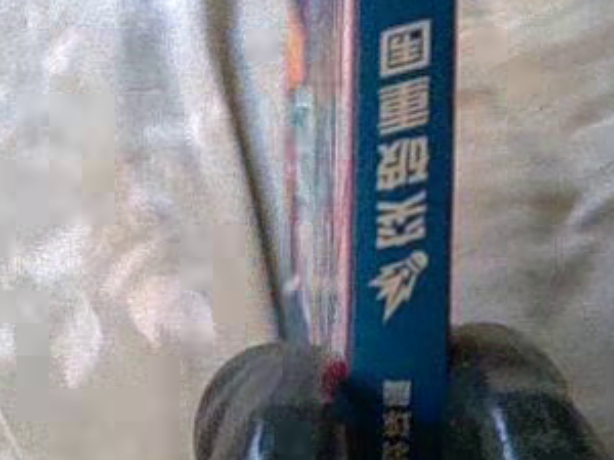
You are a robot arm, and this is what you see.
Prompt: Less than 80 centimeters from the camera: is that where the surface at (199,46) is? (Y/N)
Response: Y.

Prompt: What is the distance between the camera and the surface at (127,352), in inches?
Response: 11.3 inches.

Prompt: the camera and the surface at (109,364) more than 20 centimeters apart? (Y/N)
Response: Y.

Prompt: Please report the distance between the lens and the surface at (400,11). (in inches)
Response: 3.3 inches.

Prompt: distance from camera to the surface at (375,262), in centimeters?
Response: 8.3 centimeters.

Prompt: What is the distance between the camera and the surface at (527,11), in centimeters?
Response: 33.8 centimeters.

